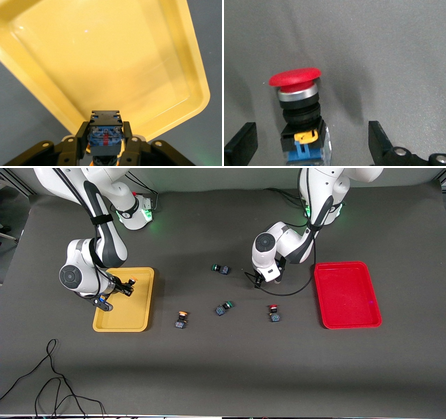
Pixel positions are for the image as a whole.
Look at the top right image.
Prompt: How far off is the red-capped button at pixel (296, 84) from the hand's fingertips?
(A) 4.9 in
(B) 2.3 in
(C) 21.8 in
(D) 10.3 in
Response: B

